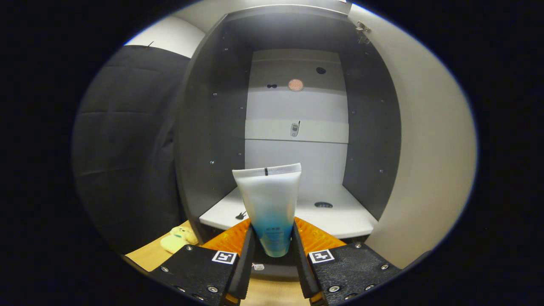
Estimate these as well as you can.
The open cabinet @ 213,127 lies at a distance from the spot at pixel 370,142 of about 0.34 metres.
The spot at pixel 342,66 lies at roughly 0.36 metres from the camera.
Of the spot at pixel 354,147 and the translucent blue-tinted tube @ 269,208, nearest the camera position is the translucent blue-tinted tube @ 269,208.
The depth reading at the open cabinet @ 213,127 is 0.26 metres.
